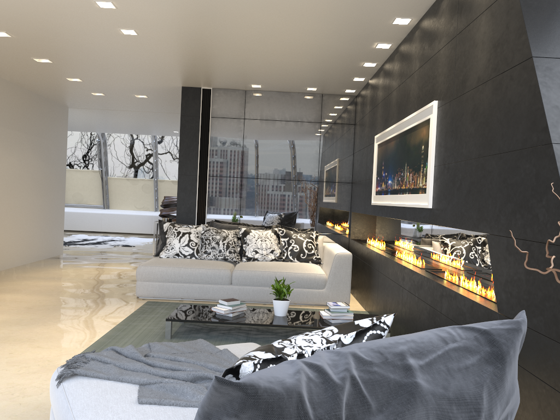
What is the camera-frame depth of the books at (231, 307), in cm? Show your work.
Edge pixels: (211, 308), (246, 308)
Real span parallel to the image plane: about 32.9 cm
Apparent span = 246 - 211 = 35 px
Focal length: about 480 px
Distance = focal length * real span / apparent span = 480 * 32.9 / 35 = 451.2 cm
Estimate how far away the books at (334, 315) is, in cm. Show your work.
Edge pixels: (320, 315), (353, 319)
Real span parallel to the image plane: about 31.4 cm
Apparent span = sqrt((353 - 320)^2 + (319 - 315)^2) = 33 px
Distance = focal length * real span / apparent span = 480 * 31.4 / 33 = 456.7 cm
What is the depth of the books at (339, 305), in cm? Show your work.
Edge pixels: (327, 305), (349, 305)
Real span parallel to the image plane: about 20.9 cm
Apparent span = 349 - 327 = 22 px
Distance = focal length * real span / apparent span = 480 * 20.9 / 22 = 456.0 cm
